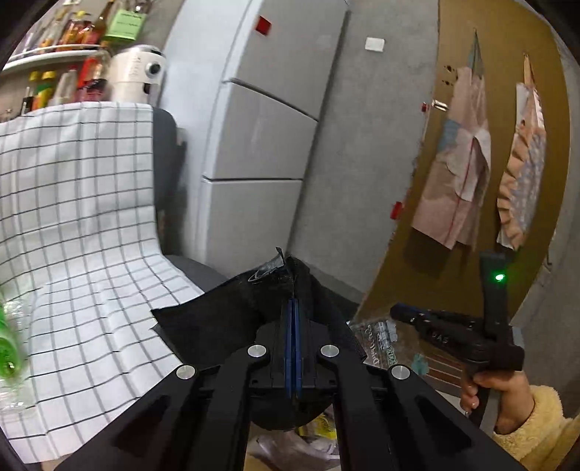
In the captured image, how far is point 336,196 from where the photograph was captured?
1009mm

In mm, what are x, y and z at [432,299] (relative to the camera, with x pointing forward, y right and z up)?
(806, 604, -263)

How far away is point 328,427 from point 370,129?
3.466 feet

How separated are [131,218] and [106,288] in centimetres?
16.5

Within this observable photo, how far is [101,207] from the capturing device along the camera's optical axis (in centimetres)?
34.2

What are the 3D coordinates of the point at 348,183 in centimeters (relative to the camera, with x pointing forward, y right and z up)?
(96.9, 25.7, 23.0)

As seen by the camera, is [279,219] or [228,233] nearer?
[228,233]

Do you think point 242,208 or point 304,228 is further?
point 304,228

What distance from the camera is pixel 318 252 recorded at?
1.111 m

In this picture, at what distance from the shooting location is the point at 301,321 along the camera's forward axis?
9.9cm

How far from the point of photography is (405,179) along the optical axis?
84.2 cm

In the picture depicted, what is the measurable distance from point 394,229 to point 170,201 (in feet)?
2.742

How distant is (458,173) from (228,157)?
2.402 ft

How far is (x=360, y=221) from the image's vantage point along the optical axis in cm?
97.7

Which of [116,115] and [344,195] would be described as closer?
[116,115]

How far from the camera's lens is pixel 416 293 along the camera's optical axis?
33.05 inches

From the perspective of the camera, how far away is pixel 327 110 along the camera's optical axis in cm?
93.3

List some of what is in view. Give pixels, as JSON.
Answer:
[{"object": "thin black grid", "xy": [79, 204]}, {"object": "fuzzy yellow sleeve", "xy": [545, 433]}]
